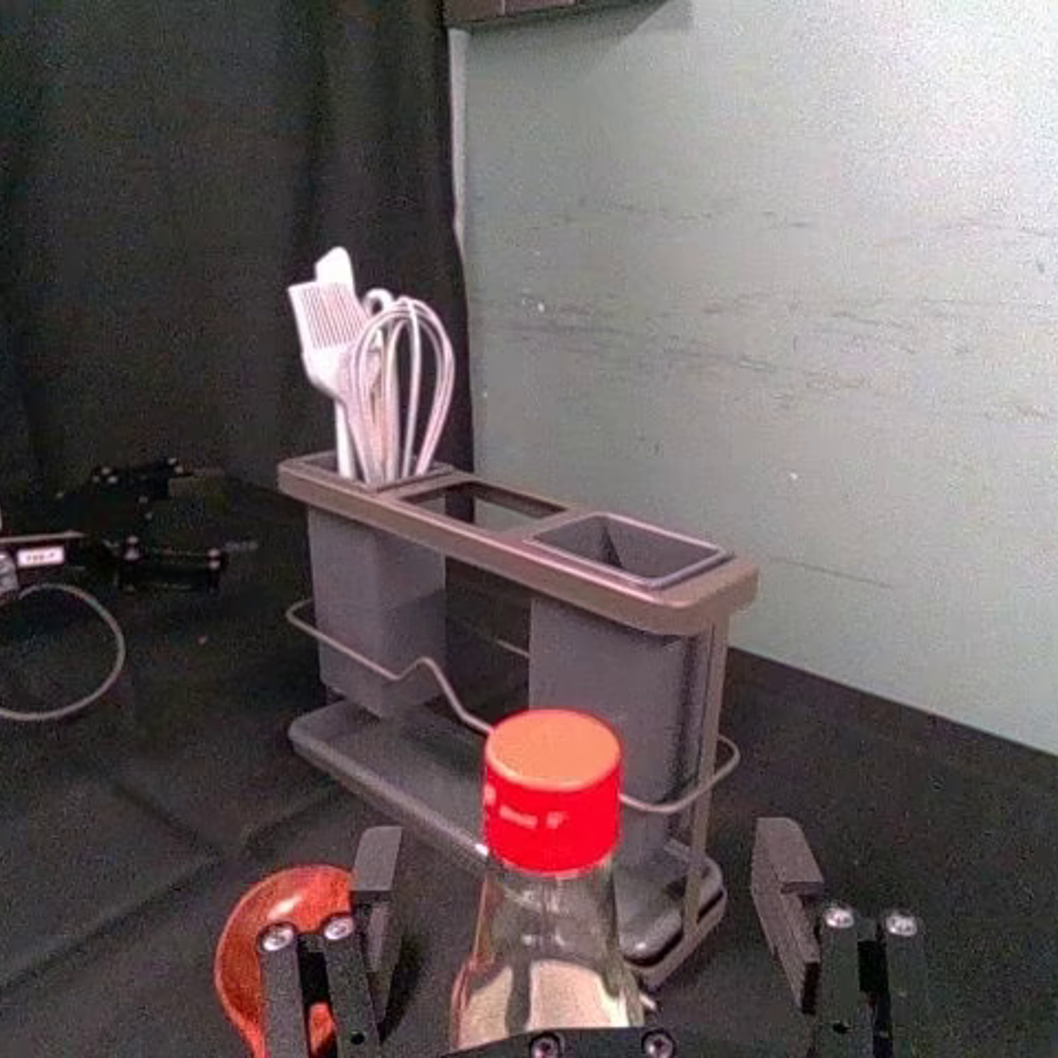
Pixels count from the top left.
Operator: What depth does the camera see the red cap at 549,759 at? Give it in inches. A rough figure will do. Use a full sentence.
Robot: Seen from the camera, the red cap at 549,759 lies at a depth of 7 in.
Operator: For my lab report, what is the width of the red cap at 549,759? Give it in inches. A rough figure will do. Use a full sentence.
Robot: Width-wise, the red cap at 549,759 comes in at 1 in.
